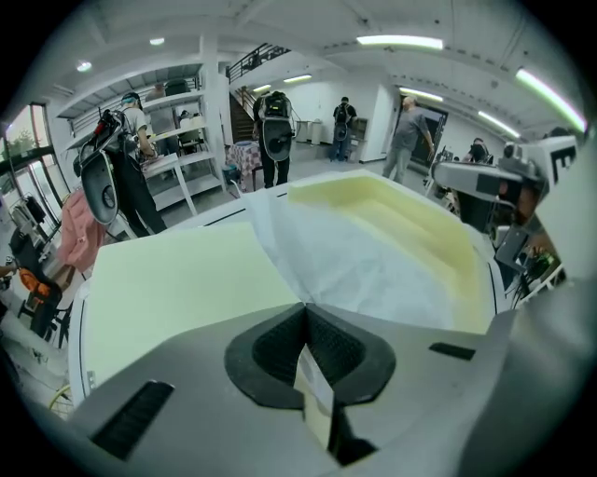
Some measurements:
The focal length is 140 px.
Tell me: the spot at column 187, row 141 or the spot at column 225, row 136, which is nearer the camera? Answer: the spot at column 187, row 141
Between the spot at column 252, row 187 and the spot at column 245, row 113, what's closest to the camera? Answer: the spot at column 252, row 187
Depth reading at the spot at column 376, row 145? (in centimetres) Answer: about 377 cm
Say whether the spot at column 324, row 117 is located less than 100 cm from the camera that shot this. Answer: no
Compute the norm of the vector from the spot at column 389, row 170 to the spot at column 324, row 117. (in centimetres) Answer: about 311 cm
